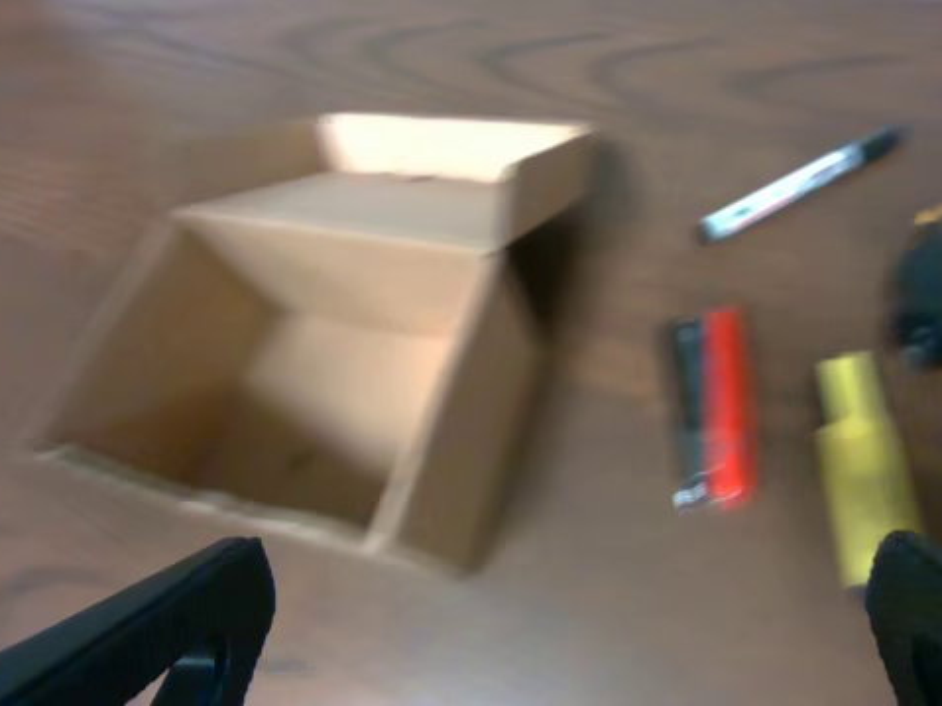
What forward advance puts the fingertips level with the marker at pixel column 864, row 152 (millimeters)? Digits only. 329
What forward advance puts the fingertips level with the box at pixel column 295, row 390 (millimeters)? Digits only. 275
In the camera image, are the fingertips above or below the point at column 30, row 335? below
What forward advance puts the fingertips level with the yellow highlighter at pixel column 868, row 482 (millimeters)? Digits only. 173
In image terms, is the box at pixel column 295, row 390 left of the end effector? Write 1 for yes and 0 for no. 1
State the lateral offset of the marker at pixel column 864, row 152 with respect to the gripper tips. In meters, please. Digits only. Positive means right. 0.180
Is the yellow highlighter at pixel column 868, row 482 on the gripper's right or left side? right
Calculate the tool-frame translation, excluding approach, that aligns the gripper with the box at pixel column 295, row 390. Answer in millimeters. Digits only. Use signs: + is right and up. (-167, -115)
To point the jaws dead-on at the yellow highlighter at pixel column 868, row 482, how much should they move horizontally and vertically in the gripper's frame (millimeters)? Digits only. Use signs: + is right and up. (141, -108)
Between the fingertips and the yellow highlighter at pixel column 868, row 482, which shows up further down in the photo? the fingertips
